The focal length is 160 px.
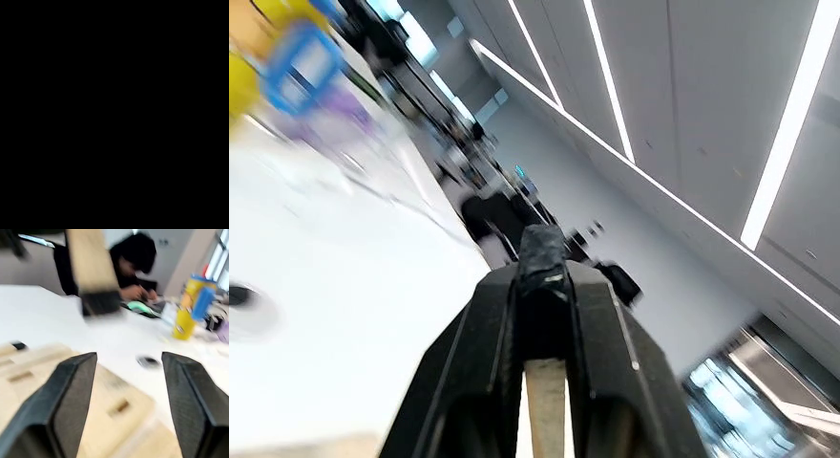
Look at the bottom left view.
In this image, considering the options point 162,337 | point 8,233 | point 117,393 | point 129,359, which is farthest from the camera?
point 162,337

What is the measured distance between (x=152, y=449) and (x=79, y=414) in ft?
0.433

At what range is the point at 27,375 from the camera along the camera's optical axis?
0.220 meters

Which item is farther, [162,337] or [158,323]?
[158,323]

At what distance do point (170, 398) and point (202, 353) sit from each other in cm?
46.2

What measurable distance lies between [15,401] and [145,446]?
147mm

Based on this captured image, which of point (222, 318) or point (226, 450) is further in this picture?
point (222, 318)

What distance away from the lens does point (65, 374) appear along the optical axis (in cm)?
6.9

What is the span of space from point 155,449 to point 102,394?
0.293 ft

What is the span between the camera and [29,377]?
0.718 feet

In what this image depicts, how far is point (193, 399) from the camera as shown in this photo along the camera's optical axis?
57mm

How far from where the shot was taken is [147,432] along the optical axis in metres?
0.179

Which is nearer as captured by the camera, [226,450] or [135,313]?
[226,450]

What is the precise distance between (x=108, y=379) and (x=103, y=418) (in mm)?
73

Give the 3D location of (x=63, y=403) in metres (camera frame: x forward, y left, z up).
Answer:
(0.059, 0.019, -0.022)

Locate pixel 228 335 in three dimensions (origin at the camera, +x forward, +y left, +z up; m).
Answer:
(0.554, -0.407, 0.027)

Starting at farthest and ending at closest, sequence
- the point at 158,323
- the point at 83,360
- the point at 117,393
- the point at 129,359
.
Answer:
the point at 158,323, the point at 129,359, the point at 117,393, the point at 83,360

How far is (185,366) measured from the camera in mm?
69

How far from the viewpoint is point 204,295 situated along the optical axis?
1.437 ft

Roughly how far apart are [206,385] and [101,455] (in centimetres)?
12.9

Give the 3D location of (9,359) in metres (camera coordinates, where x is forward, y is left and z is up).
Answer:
(0.249, 0.156, -0.025)

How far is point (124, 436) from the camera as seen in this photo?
166 mm

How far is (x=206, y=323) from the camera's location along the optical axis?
0.762 m
